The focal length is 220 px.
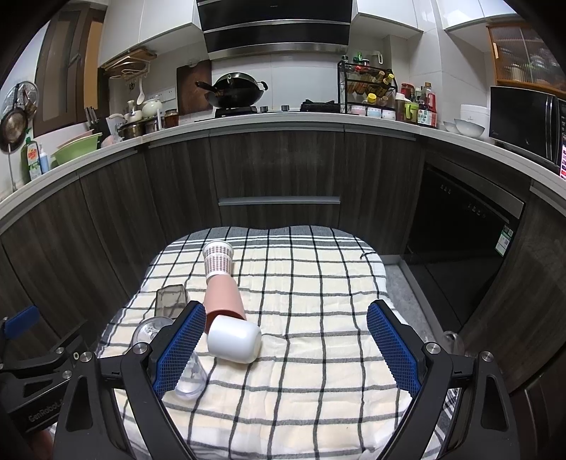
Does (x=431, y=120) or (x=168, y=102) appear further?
(x=168, y=102)

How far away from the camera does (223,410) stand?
0.224 metres

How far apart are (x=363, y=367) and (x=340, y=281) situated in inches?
8.09

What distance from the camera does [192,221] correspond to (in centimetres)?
108.9

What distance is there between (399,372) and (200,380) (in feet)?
0.953

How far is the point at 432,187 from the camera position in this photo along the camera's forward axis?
2.608 ft

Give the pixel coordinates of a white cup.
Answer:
(234, 338)

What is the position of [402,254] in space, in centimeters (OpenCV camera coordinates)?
(67.1, 6.6, 113.8)

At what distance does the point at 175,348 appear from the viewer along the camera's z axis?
0.076 m

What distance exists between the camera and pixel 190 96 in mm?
1172

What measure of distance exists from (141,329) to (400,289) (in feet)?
3.772

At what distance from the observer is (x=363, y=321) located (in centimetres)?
35.9

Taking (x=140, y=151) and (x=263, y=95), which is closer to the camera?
(x=140, y=151)

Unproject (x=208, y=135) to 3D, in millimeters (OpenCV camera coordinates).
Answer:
(-352, -485, 852)

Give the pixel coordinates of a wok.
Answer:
(233, 92)

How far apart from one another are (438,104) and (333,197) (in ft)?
2.611

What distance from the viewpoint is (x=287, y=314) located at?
0.385 m

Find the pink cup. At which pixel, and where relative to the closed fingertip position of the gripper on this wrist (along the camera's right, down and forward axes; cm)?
[224, 297], offset (-10.1, 5.0, 20.4)

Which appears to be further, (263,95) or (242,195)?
(263,95)

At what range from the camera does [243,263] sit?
1.691 ft
